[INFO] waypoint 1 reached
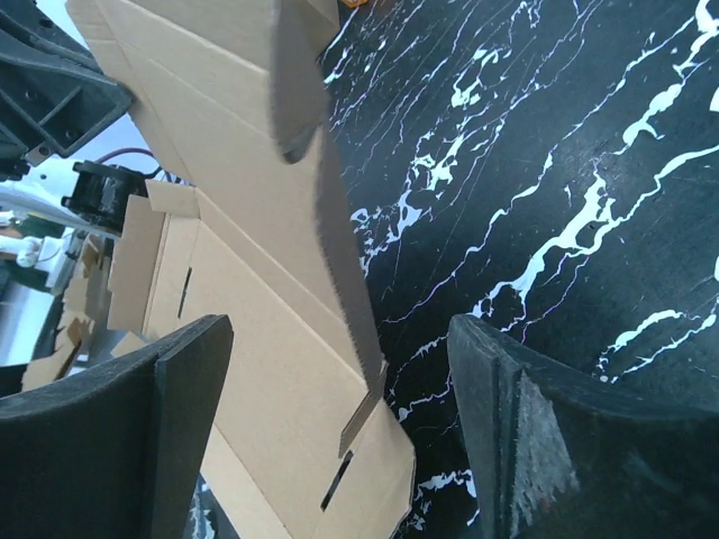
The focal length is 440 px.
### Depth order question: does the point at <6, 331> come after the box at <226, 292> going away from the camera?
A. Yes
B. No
A. Yes

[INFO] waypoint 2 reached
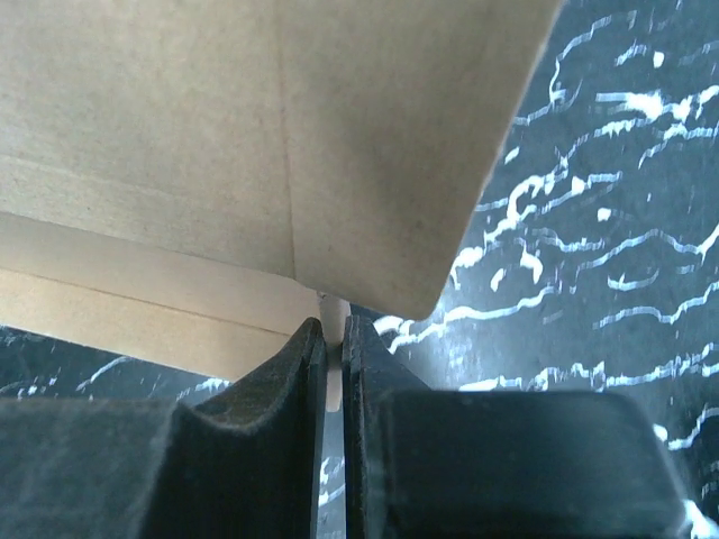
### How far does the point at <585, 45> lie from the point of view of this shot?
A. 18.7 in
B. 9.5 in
B. 9.5 in

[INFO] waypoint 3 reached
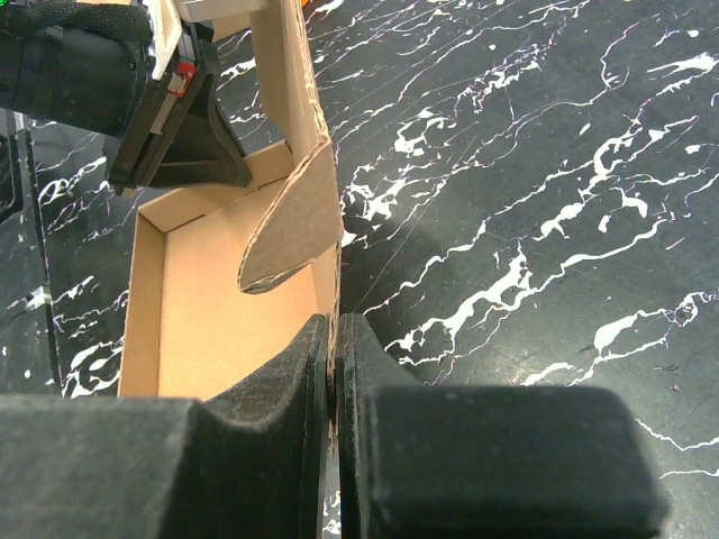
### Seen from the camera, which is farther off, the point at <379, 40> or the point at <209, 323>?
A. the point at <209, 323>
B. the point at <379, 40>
B. the point at <379, 40>

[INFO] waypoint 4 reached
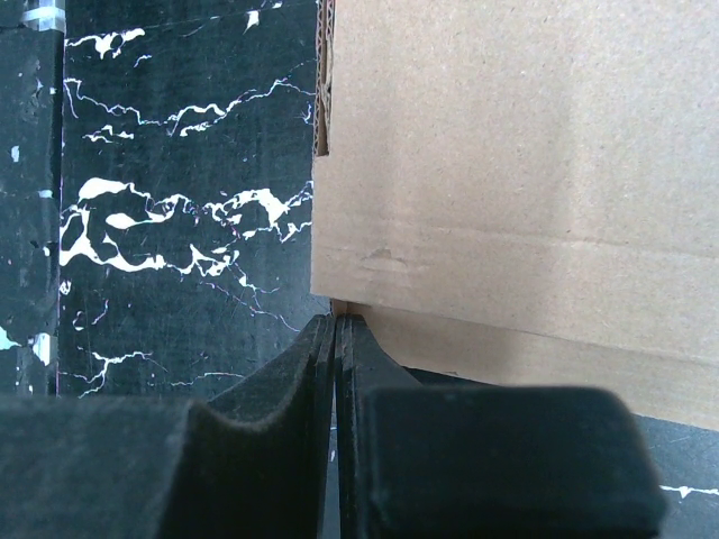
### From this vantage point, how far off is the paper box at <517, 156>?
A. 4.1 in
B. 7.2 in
A. 4.1 in

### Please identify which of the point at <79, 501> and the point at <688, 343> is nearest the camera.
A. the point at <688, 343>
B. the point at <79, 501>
B. the point at <79, 501>

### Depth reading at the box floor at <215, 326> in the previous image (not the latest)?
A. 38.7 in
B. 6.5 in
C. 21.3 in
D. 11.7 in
D. 11.7 in

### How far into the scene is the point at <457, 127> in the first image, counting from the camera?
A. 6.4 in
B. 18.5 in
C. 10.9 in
C. 10.9 in

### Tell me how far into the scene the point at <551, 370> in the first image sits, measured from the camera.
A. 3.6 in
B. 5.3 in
A. 3.6 in

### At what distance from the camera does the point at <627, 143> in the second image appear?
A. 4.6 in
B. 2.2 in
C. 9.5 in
C. 9.5 in

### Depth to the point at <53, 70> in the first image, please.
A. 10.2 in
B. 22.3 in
A. 10.2 in

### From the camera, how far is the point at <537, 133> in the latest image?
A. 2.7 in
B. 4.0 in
B. 4.0 in

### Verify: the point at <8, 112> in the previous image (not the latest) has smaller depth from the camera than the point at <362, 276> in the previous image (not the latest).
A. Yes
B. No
B. No

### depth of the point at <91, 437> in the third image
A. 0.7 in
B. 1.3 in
B. 1.3 in

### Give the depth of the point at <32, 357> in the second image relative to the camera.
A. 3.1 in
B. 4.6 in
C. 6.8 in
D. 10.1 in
D. 10.1 in

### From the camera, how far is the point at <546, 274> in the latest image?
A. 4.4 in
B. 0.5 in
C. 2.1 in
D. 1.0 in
A. 4.4 in

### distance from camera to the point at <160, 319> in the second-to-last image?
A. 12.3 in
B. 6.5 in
A. 12.3 in

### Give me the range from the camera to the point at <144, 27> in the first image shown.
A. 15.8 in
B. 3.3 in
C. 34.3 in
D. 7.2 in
D. 7.2 in

